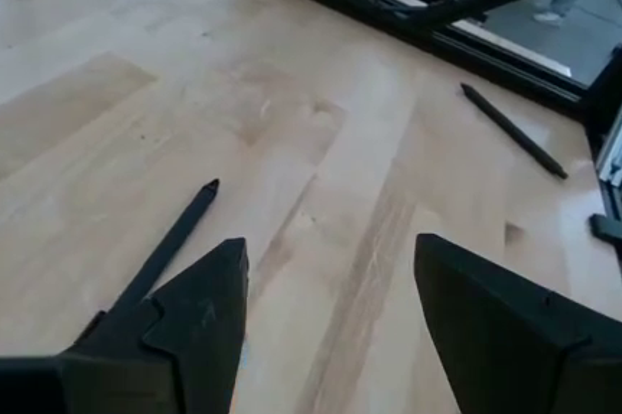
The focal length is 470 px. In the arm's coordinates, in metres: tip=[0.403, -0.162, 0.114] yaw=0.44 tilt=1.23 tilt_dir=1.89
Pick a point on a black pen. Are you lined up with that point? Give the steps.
Black pen: pixel (168, 248)
Where the gripper would land if lowered straight down: below the picture
Error right in the picture ~ -0.034 m
Error up in the picture ~ 0.083 m
Picture right, in the arm's axes = (cos(yaw), sin(yaw)) = (cos(0.44), sin(0.44)) = (0.905, 0.426)
Picture up, in the arm's axes = (-sin(yaw), cos(yaw)) = (-0.426, 0.905)
Move = error right * picture right + error up * picture up = -0.034 * (0.905, 0.426) + 0.083 * (-0.426, 0.905) = (-0.066, 0.061) m
Target = tip + move = (0.403, -0.162) + (-0.066, 0.061) = (0.337, -0.101) m
Distance to move = sqrt((-0.066)**2 + 0.061**2) = 0.090 m
Lined up (within 0.02 m)? 0.090 >= 0.02, so no
